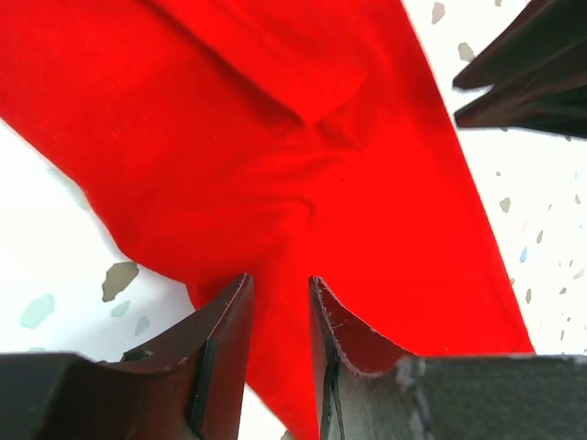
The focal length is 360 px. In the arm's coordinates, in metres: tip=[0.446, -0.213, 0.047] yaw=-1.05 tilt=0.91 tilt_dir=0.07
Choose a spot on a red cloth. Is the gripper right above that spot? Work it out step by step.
Red cloth: at (270, 139)
Where the gripper would land: (250, 269)
Gap right in the picture ~ 0.010 m
Gap up in the picture ~ 0.063 m
Picture right, in the arm's axes = (cos(yaw), sin(yaw)) = (cos(-1.05), sin(-1.05)) = (0.498, -0.867)
Picture up, in the arm's axes = (-sin(yaw), cos(yaw)) = (0.867, 0.498)
Move = gap right * picture right + gap up * picture up = 0.010 * (0.498, -0.867) + 0.063 * (0.867, 0.498) = (0.060, 0.023) m
Goal = tip + move = (0.446, -0.213) + (0.060, 0.023) = (0.506, -0.190) m
Length of the move = sqrt(0.060**2 + 0.023**2) = 0.064 m
Lined up (within 0.02 m)? 0.064 >= 0.02, so no
